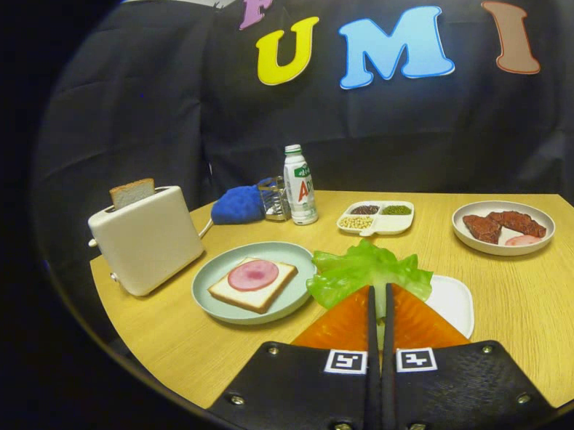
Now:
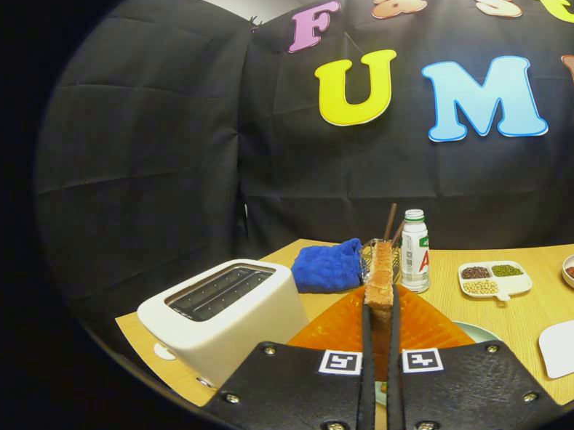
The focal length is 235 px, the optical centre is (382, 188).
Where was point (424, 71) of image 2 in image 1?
[341, 30]
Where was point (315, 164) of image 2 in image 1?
[255, 121]
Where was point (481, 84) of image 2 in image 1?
[389, 34]
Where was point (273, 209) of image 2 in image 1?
[228, 164]
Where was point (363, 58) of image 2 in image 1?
[292, 26]
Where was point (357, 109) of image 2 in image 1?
[285, 69]
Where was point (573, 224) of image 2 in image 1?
[501, 172]
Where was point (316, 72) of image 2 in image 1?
[257, 44]
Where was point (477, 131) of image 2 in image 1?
[382, 75]
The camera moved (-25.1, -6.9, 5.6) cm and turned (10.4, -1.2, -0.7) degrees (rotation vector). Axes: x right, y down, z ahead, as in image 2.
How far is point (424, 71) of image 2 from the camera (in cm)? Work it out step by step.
In image 1: (341, 30)
Lens distortion: too large to triangulate
Depth by eye ~ 64.9 cm
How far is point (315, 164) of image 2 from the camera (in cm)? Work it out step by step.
In image 1: (255, 121)
Lens distortion: too large to triangulate
Depth by eye ~ 79.2 cm
